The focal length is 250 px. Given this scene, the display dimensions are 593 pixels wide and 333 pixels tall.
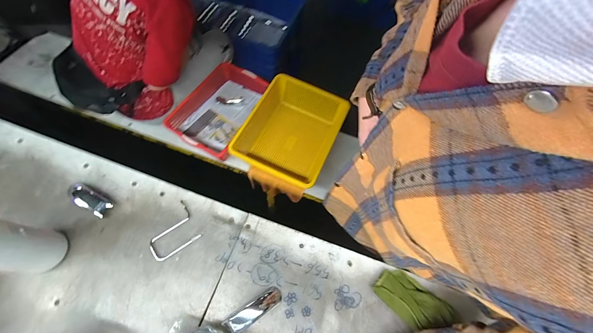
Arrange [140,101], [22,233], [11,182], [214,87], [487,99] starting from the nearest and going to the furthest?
[487,99] → [22,233] → [11,182] → [140,101] → [214,87]

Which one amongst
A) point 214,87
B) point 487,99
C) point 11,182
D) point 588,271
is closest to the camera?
point 588,271

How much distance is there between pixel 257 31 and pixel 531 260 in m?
1.505

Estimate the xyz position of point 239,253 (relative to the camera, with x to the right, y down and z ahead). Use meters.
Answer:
(-0.112, 0.171, 0.497)

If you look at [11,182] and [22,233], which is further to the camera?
[11,182]

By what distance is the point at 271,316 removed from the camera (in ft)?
1.511

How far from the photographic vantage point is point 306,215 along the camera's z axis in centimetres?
160.5

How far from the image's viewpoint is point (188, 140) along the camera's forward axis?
896mm

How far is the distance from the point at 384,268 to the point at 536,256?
1.298 ft

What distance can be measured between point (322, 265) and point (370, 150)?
0.262 meters

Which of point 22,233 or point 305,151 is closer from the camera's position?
point 22,233

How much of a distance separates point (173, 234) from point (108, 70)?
23.99 inches

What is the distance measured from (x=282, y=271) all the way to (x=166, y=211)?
0.875 feet

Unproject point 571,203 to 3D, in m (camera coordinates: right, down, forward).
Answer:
(0.144, 0.019, 0.133)

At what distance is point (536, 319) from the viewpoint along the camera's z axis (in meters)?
0.144

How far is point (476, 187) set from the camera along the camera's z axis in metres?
0.178

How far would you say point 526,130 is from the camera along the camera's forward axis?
0.142m

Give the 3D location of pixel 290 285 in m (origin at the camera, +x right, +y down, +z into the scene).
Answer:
(-0.011, 0.226, 0.480)

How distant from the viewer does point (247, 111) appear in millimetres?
1063

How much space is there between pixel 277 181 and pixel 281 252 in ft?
1.472

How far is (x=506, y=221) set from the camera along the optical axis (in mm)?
157

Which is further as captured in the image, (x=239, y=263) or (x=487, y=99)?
(x=239, y=263)

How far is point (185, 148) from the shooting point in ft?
3.259
